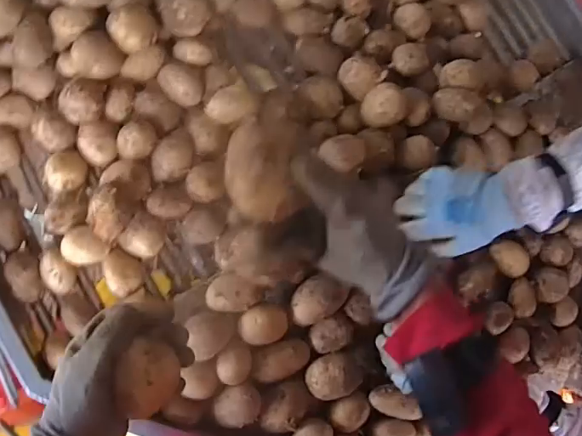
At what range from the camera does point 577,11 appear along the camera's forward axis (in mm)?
737

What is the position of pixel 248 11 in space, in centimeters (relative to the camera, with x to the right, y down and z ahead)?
(-5.4, -27.6, 66.1)

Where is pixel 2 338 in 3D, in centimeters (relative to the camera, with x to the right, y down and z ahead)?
(-32.7, 14.0, 52.2)

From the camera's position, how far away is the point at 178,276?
62.7 cm

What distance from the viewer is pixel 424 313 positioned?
1.364ft

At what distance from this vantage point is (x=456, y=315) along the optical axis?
41.4 centimetres

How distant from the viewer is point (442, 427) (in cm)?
36.9

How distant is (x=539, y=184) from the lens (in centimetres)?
53.3

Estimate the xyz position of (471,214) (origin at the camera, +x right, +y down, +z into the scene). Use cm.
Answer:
(20.3, -0.3, 56.5)

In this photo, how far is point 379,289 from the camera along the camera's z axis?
0.431 metres

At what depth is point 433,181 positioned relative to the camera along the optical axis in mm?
595

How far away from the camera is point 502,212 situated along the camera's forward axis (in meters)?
0.561
